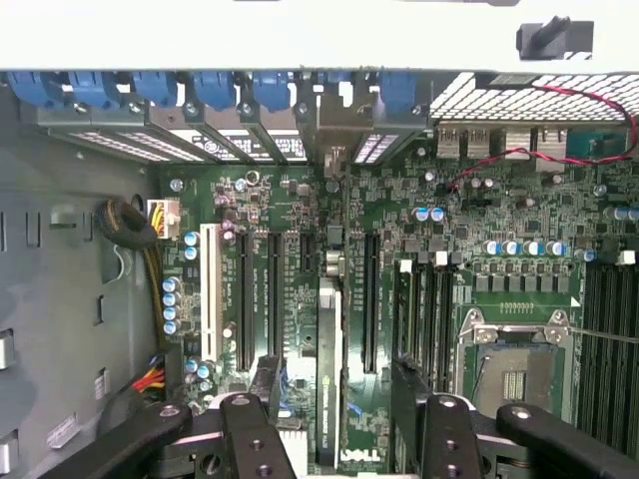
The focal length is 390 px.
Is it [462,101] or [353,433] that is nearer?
[462,101]

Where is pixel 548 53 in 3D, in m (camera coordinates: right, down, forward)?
(0.059, -0.049, 0.100)

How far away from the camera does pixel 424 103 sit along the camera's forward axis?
0.458 feet

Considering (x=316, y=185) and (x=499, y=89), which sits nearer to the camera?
(x=499, y=89)

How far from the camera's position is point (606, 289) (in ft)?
0.820

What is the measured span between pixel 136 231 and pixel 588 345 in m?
0.285

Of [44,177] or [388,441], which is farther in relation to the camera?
[388,441]

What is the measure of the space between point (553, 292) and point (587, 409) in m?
0.082

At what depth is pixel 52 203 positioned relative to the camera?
0.163m

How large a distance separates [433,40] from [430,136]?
128 mm

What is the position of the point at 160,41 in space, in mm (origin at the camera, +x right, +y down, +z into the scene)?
(-41, -52, 100)

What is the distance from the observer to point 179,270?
25.5cm

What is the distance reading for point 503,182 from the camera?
24.8 centimetres

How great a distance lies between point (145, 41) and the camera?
10.0cm

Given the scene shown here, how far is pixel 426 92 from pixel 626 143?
0.174 meters

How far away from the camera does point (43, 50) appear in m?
0.101

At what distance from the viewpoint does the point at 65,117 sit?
0.467 feet

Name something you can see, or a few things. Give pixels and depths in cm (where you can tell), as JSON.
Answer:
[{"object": "green motherboard", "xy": [500, 215], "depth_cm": 25.0}, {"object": "gpu", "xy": [329, 320]}, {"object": "blue clips", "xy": [269, 91], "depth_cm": 13.0}]
